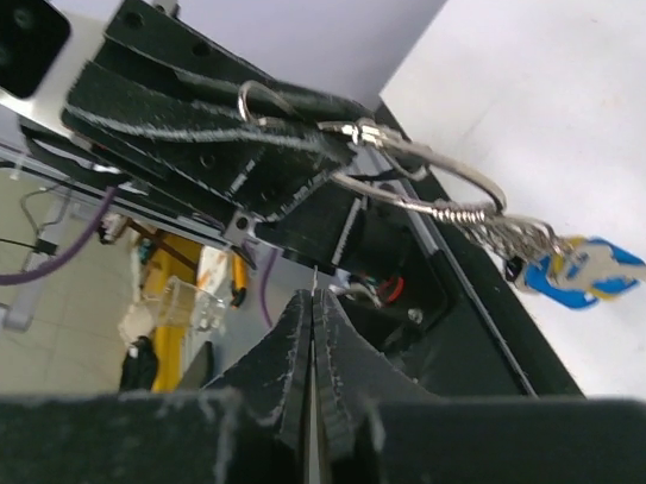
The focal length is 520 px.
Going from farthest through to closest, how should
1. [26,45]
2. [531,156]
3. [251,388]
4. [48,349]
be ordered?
[48,349]
[531,156]
[26,45]
[251,388]

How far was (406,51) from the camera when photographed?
2.297ft

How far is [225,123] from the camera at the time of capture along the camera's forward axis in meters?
0.185

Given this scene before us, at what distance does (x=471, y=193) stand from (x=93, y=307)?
2.801m

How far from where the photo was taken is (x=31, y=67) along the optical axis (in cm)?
21.9

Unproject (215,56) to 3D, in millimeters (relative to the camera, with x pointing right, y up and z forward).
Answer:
(-43, 74, 202)

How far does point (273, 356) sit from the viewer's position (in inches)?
3.68

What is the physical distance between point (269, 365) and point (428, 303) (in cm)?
38.3

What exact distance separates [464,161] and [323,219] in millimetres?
149

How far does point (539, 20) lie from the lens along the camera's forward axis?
0.465 metres

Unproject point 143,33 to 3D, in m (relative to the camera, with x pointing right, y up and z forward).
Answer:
(-0.073, 0.085, 0.207)

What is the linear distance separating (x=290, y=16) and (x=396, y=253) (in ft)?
1.143

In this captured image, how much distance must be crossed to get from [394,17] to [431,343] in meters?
0.442

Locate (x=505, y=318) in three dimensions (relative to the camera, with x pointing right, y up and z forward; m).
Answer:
(0.138, -0.058, 0.390)

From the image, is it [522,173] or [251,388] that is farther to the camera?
[522,173]

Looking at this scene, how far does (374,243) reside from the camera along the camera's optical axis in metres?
0.493

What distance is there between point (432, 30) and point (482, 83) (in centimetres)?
15.8

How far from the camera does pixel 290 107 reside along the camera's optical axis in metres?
0.174

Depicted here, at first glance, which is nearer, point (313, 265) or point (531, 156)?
point (531, 156)

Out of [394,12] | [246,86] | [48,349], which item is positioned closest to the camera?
[246,86]

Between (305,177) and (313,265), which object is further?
(313,265)

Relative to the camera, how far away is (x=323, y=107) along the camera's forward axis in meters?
0.168

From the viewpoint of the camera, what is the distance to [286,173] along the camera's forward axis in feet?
0.628
